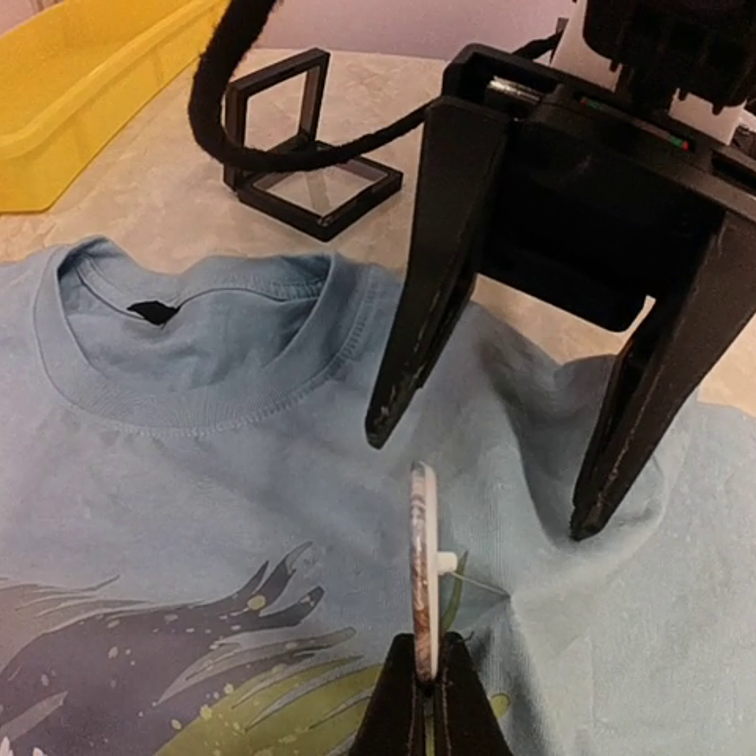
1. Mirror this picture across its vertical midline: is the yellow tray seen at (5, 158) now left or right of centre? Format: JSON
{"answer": "right"}
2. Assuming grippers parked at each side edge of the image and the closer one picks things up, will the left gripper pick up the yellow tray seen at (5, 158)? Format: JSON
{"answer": "yes"}
